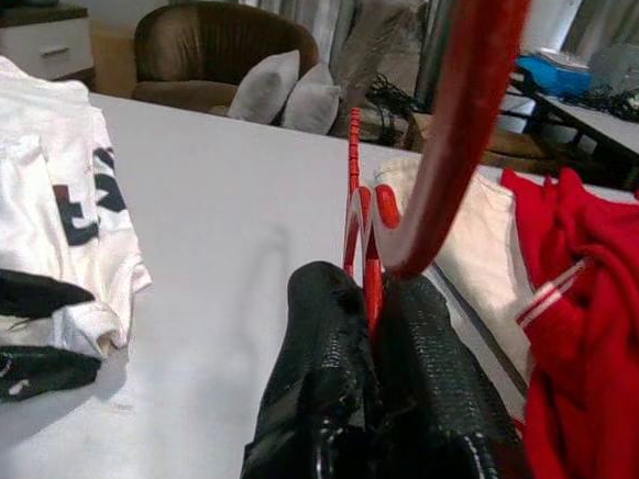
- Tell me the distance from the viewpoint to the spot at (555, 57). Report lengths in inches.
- Approximately 52.7 inches
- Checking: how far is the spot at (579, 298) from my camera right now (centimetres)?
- Approximately 24.7 centimetres
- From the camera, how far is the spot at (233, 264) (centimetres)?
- Approximately 32.9 centimetres
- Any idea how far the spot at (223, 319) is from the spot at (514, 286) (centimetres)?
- Approximately 21.0 centimetres
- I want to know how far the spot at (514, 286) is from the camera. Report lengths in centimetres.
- Approximately 32.6 centimetres
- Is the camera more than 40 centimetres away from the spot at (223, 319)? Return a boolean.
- False
